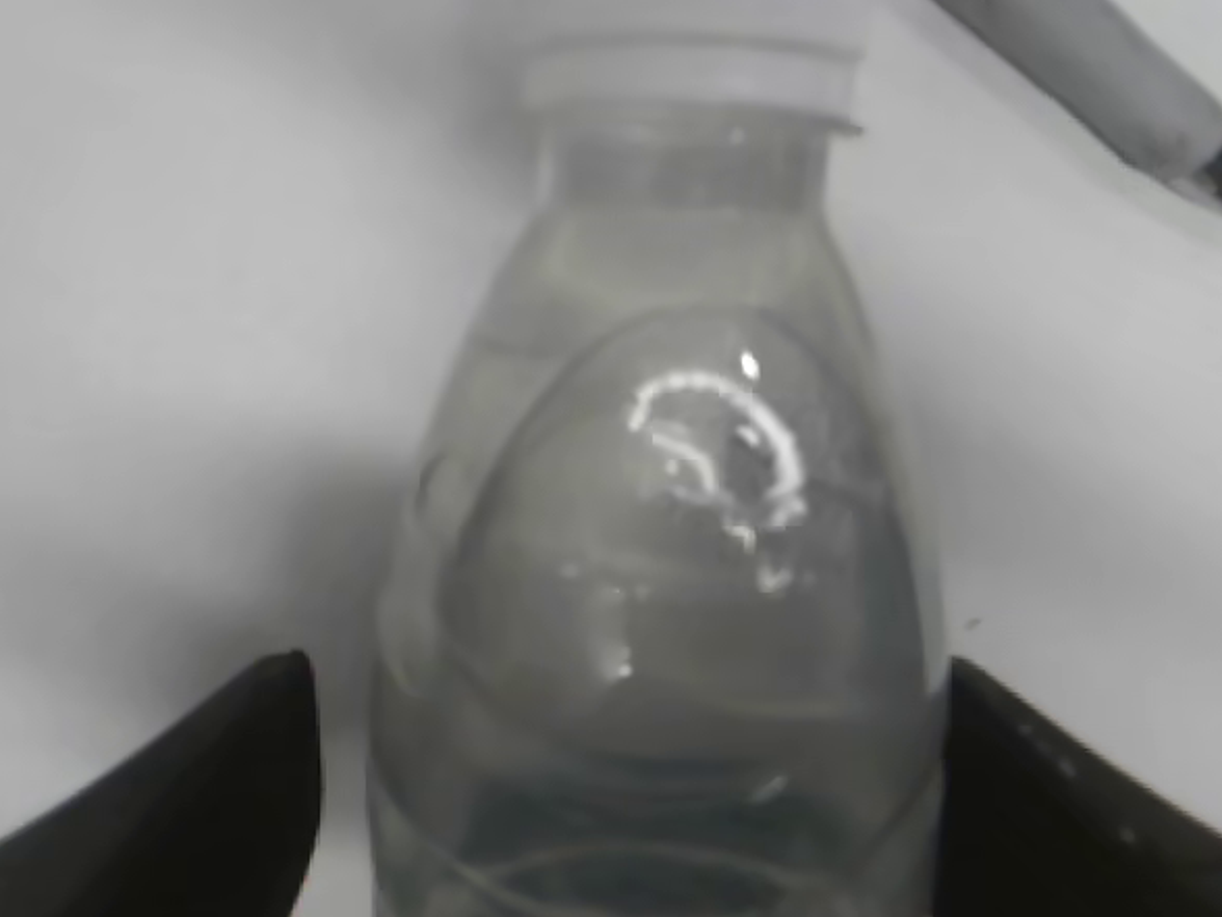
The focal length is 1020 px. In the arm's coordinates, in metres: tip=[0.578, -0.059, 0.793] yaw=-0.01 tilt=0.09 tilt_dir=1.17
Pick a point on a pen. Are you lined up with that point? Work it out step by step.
Pen: pixel (1073, 44)
Spot straight below the gripper: (602, 645)
Offset right in the image: about 0.055 m
Offset up in the image: about 0.079 m
Image right, in the arm's axes = (cos(yaw), sin(yaw)) = (cos(-0.01), sin(-0.01)) = (1.000, -0.010)
Image up, in the arm's axes = (-sin(yaw), cos(yaw)) = (0.010, 1.000)
Move = offset right * image right + offset up * image up = 0.055 * (1.000, -0.010) + 0.079 * (0.010, 1.000) = (0.056, 0.078) m
New position = tip + move = (0.578, -0.059) + (0.056, 0.078) = (0.634, 0.019) m
Distance to move = sqrt(0.056^2 + 0.078^2) = 0.096 m
Lined up (within 0.02 m)? 0.096 >= 0.02, so no
